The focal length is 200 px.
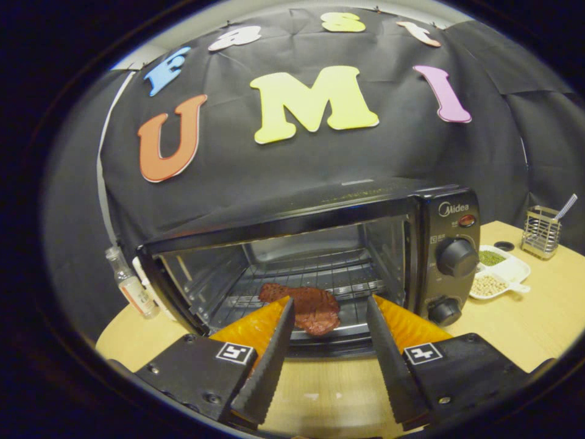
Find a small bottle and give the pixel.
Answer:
(133, 286)

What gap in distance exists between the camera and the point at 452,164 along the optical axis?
0.424 metres

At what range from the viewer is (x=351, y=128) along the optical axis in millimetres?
450

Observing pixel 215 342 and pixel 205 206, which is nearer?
pixel 215 342

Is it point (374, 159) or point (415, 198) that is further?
point (374, 159)

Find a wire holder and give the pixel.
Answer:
(540, 231)

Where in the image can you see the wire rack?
[316,274]

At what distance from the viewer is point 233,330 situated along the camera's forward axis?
97 millimetres

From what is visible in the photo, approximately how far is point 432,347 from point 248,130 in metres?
0.583

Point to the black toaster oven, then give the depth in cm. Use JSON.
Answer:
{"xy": [328, 244], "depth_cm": 35.4}

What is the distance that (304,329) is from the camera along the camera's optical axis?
17.6cm

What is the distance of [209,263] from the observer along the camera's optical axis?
0.259 meters

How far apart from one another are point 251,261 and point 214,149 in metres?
0.367

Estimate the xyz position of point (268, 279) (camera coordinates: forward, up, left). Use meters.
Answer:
(0.321, -0.116, 0.045)

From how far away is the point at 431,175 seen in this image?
1.451 feet

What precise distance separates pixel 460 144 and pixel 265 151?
600 mm

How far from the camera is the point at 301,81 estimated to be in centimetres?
44.6

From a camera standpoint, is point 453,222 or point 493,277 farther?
point 493,277

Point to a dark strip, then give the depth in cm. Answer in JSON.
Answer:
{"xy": [322, 346], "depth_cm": 16.8}

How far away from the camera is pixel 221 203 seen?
0.512 meters

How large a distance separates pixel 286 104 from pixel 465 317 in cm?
66.0

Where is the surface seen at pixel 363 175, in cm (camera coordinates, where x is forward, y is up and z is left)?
(46.3, 13.1, -17.6)
